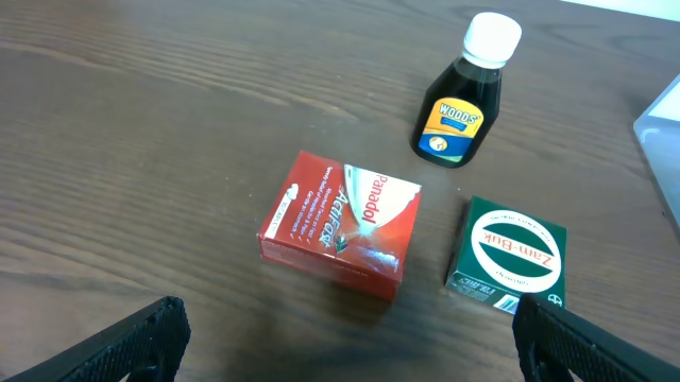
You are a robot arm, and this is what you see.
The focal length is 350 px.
the spot at pixel (294, 315) depth value: 20 cm
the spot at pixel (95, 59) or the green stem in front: green stem not found
green Zam-Buk box pixel: (510, 249)
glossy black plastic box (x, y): not in view
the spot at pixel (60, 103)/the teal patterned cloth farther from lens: not visible
the red box z distance from camera: 21 cm
